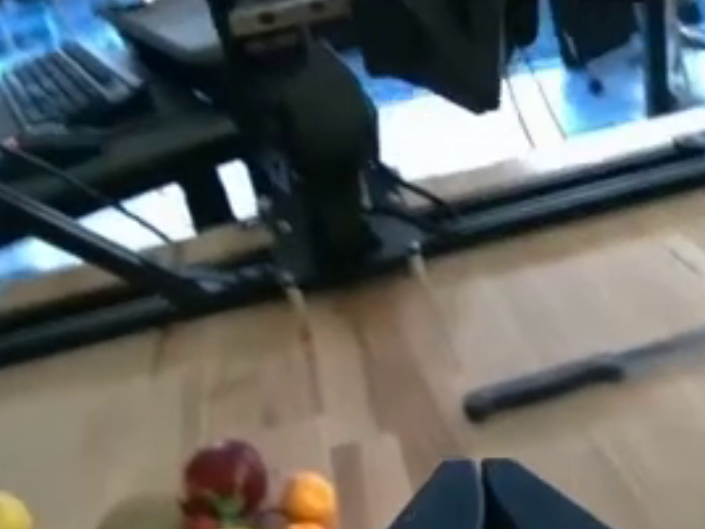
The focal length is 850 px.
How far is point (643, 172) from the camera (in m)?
0.772
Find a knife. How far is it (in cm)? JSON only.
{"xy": [598, 369], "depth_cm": 54.6}
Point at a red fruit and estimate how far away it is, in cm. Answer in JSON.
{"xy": [224, 477], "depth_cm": 48.1}
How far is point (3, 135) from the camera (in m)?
1.012
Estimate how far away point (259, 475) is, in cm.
49.2
